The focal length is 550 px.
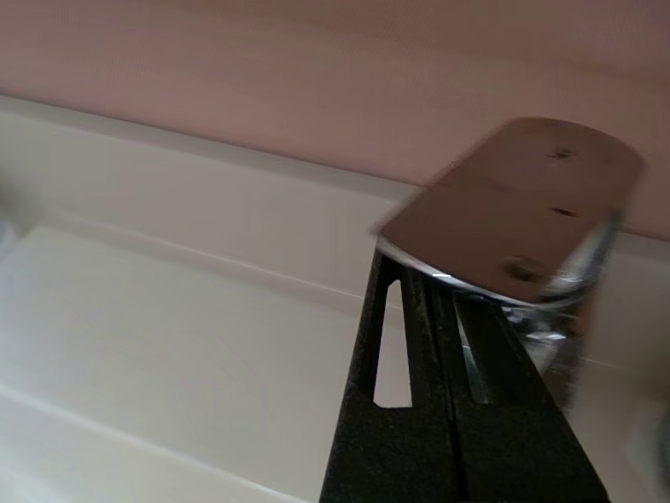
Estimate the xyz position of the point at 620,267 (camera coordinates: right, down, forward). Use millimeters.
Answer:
(123, 7, 226)

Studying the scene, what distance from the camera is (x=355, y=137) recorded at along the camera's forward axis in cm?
25.0

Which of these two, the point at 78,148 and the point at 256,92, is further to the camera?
the point at 78,148

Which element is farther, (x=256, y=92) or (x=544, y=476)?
(x=256, y=92)

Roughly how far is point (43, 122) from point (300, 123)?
0.16 meters

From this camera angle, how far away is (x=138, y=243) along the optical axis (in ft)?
1.17

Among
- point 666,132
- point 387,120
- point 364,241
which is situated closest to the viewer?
point 666,132

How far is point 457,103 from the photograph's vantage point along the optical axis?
217 mm

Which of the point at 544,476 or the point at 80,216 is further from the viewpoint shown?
the point at 80,216

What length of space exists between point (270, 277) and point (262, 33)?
0.14 m

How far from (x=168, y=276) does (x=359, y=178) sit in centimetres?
14.6

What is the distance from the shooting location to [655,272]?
220mm

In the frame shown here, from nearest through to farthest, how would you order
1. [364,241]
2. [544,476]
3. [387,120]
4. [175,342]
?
[544,476] → [387,120] → [364,241] → [175,342]

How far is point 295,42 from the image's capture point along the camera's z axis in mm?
230

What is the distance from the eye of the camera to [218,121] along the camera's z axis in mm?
279

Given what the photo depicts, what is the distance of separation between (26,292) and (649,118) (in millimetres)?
346

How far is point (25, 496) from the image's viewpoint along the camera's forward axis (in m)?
0.34

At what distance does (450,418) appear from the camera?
3.10 inches

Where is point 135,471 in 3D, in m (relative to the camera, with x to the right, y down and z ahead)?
(-0.102, 0.114, 0.289)

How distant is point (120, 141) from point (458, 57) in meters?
0.19

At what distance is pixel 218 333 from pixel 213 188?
0.08 meters

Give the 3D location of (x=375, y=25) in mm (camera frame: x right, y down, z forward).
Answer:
(16, -87, 210)

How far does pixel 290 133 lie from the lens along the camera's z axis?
0.870ft
